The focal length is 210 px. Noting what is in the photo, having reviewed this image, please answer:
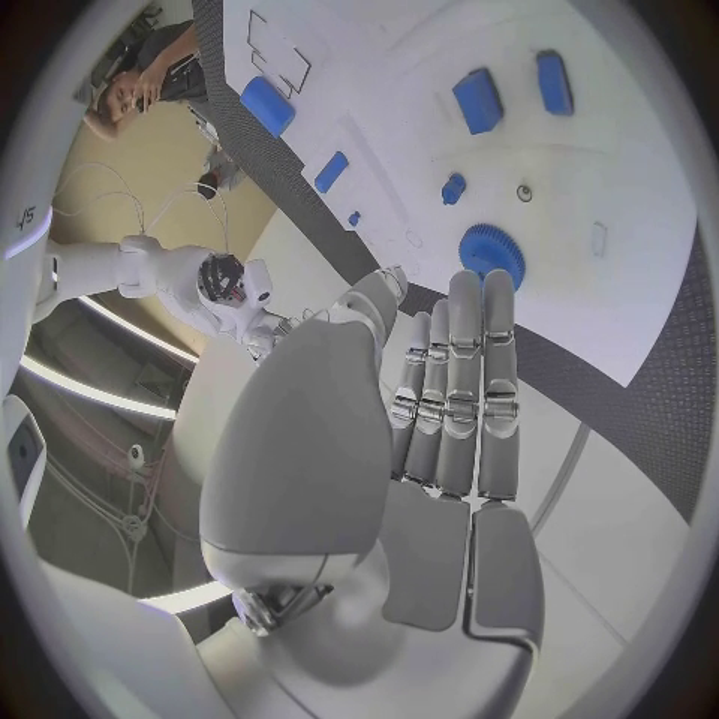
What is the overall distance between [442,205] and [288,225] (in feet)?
4.521

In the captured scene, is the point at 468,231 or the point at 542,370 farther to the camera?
the point at 542,370

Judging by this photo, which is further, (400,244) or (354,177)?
(400,244)

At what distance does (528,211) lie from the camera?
9.4 centimetres

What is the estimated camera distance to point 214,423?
45.02 inches

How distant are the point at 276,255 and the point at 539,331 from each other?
55.97 inches

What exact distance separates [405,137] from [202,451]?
169.8cm

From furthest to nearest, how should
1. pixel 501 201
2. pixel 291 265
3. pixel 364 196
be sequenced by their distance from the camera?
pixel 291 265 → pixel 364 196 → pixel 501 201

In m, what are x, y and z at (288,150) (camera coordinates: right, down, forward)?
(-0.116, -0.261, 0.238)

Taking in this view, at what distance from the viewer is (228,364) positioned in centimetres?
113.7

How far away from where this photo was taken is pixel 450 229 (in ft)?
0.560

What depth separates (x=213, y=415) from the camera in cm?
113.8

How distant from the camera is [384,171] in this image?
0.162 m

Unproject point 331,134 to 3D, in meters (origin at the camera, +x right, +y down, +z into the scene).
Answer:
(-0.030, -0.172, 0.145)

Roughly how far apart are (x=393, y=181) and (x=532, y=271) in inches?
5.56

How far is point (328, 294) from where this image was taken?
1224 millimetres

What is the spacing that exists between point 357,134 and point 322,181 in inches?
1.92

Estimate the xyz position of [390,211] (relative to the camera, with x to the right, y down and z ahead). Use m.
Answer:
(0.030, -0.138, 0.209)

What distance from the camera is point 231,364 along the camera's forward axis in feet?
3.727

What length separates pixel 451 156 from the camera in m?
0.105

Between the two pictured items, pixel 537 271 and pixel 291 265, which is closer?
pixel 537 271

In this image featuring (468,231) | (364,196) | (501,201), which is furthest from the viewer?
(364,196)

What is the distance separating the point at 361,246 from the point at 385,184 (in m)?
0.221
